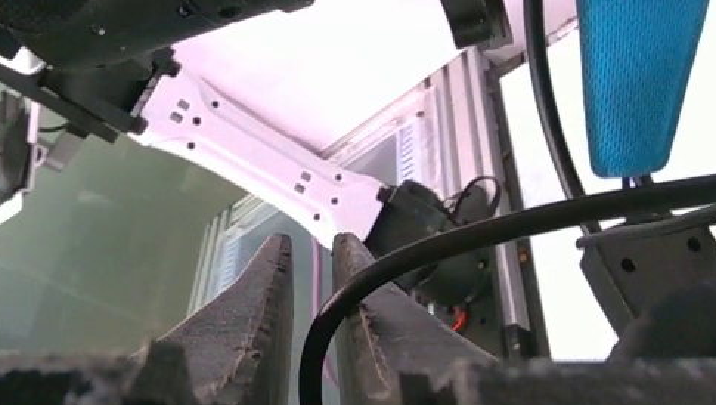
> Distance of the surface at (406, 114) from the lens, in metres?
0.815 m
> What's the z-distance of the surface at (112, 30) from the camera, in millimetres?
155 mm
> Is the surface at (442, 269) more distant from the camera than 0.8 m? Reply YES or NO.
NO
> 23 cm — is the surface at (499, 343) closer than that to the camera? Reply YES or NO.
NO
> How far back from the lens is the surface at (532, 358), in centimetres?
53.3 cm
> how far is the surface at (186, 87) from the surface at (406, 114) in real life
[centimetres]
40.6 cm
